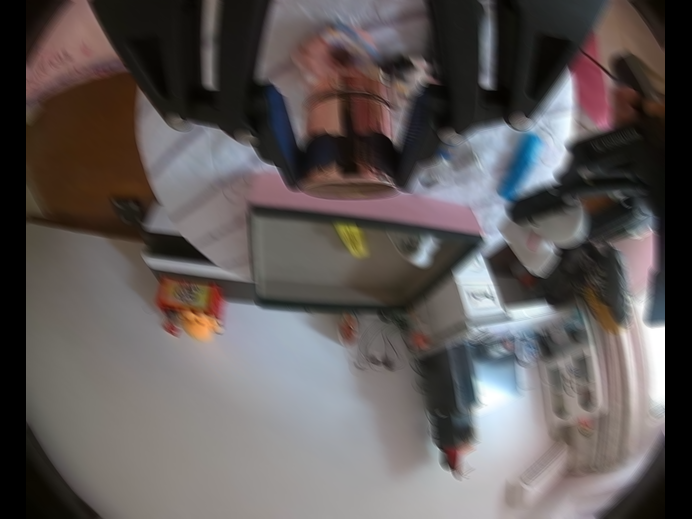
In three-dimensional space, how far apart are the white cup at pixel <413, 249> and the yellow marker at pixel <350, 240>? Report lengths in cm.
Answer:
My estimate is 8.1 cm.
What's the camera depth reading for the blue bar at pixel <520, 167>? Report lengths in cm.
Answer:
Around 23.2 cm.
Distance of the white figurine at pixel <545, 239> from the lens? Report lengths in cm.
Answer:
It's about 12.7 cm away.
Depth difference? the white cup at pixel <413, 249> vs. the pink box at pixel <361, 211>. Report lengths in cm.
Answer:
5.6 cm more distance.
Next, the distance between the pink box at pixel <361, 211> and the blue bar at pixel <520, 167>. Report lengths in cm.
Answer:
It's about 20.1 cm.
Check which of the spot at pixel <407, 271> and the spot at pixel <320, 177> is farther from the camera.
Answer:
Looks like the spot at pixel <407, 271>.
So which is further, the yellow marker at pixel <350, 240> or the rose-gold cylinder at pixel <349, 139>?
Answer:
Probably the yellow marker.
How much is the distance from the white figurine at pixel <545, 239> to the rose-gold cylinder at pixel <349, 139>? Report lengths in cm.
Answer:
Estimated: 14.1 cm.
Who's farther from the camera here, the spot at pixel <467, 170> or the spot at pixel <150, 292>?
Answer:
I'd go with the spot at pixel <150, 292>.
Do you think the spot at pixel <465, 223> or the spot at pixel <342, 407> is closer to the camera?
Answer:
It's the spot at pixel <465, 223>.
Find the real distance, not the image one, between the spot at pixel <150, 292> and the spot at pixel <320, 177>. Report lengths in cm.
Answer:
About 154.9 cm.
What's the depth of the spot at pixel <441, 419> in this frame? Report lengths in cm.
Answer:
Maybe 100.6 cm.
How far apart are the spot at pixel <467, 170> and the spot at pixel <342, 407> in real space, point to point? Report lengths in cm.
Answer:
Approximately 126.1 cm.
